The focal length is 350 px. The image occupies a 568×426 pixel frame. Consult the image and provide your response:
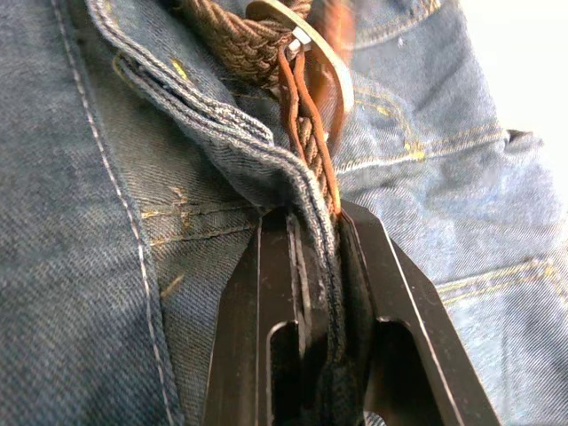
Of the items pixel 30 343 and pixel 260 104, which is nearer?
pixel 30 343

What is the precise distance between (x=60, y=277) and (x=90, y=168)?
0.088 feet

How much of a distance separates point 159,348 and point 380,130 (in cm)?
14.5

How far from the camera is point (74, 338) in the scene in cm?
6.9

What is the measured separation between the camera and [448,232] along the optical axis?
18.4 centimetres

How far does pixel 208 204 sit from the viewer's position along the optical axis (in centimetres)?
9.9

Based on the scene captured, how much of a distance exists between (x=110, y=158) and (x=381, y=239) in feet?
0.223

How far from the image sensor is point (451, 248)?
7.13 inches

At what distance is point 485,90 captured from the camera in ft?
0.721

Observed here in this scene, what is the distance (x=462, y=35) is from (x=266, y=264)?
0.232 meters

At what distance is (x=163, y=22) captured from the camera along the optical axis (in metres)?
0.102

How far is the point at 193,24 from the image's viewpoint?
10.7 cm

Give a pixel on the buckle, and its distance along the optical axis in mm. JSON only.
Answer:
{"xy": [306, 40], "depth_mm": 93}

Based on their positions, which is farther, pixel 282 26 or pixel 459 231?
pixel 459 231

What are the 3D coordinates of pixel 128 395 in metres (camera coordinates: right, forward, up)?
(-0.032, 0.070, -0.038)

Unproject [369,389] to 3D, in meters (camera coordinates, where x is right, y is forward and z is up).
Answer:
(0.015, 0.061, -0.032)

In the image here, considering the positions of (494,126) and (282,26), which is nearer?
(282,26)

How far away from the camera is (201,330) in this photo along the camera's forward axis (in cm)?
8.3
